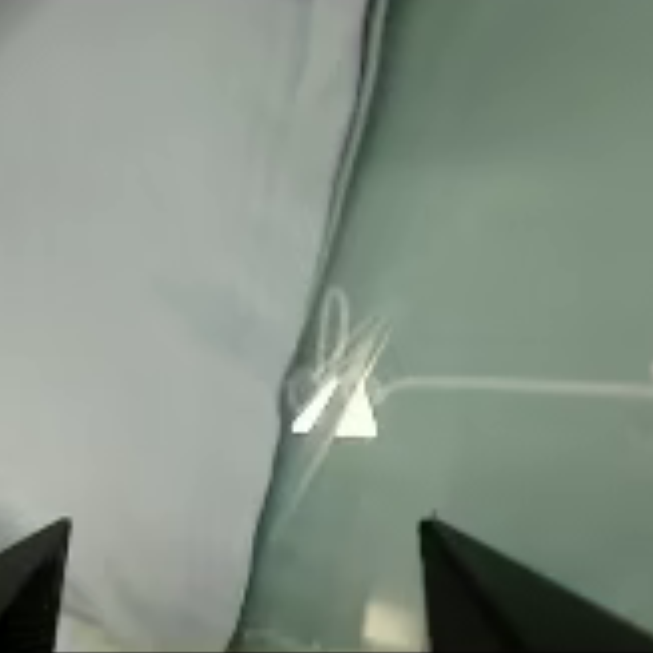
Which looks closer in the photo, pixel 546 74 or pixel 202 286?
pixel 546 74

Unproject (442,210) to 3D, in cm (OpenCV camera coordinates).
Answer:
(2.7, -2.7, 22.0)

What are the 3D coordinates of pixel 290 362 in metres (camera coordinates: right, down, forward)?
(-0.011, 0.011, 0.269)

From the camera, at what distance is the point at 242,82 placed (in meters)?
0.225

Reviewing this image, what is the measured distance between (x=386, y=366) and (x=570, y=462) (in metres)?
0.053

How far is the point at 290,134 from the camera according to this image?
0.744ft

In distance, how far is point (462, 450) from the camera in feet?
0.843

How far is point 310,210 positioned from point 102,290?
8.7 cm

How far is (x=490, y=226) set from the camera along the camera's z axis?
0.217 m

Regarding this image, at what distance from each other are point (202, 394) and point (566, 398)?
4.61 inches

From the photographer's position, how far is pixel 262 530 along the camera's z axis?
1.050 feet

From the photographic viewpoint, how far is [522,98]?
19.7 centimetres

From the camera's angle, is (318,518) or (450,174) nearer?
(450,174)

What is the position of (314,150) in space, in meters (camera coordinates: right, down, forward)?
(-0.003, -0.043, 0.226)

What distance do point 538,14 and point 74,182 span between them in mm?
143

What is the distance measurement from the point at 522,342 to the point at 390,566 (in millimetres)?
104

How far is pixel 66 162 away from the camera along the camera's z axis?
0.873 feet

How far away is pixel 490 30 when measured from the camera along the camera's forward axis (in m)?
0.193

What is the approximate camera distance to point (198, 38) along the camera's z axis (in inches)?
8.82

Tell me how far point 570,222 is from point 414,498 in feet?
0.342
